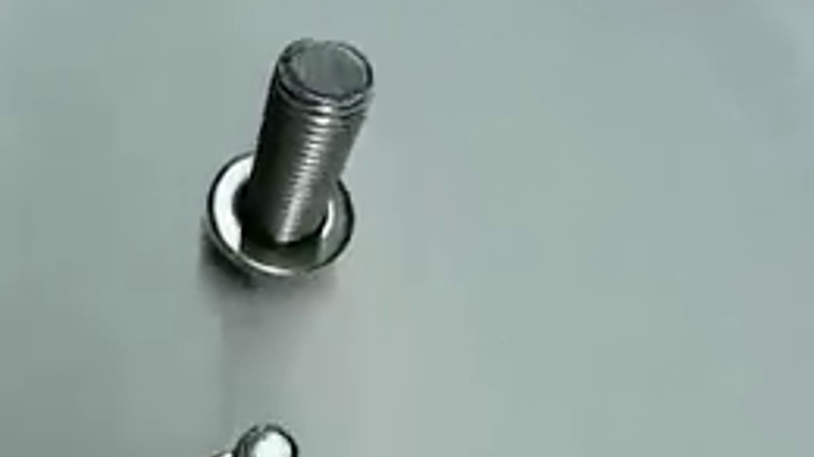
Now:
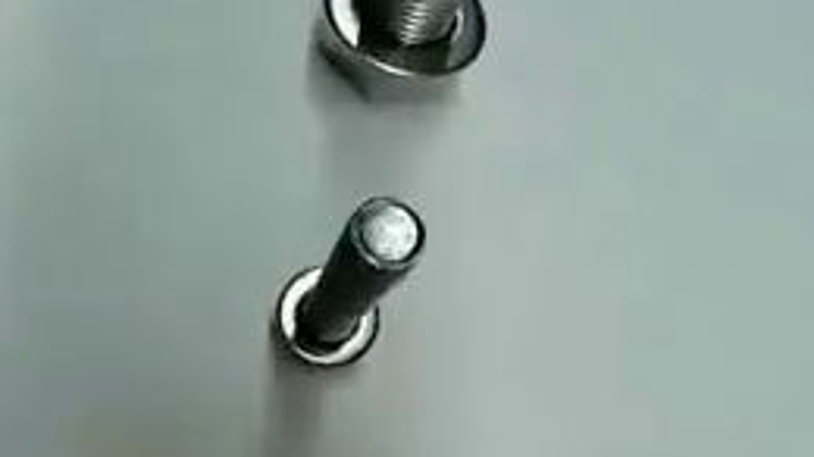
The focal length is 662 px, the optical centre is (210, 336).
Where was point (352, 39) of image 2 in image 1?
[234, 242]
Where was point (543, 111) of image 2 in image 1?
[410, 277]
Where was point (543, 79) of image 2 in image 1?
[409, 247]
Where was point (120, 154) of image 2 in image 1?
[42, 361]
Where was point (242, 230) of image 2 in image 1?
[153, 422]
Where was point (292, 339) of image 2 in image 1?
out of view
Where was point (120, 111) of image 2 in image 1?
[38, 320]
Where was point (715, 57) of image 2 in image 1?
[573, 187]
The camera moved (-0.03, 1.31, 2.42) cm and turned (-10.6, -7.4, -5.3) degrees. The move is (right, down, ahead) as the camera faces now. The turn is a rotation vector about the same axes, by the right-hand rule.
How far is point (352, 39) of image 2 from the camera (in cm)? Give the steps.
In image 1: (234, 242)
Lens distortion: too large to triangulate
Estimated depth ~ 13.1 cm
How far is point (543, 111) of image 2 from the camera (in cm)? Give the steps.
In image 1: (410, 277)
Lens distortion: too large to triangulate
Estimated depth ~ 14.1 cm
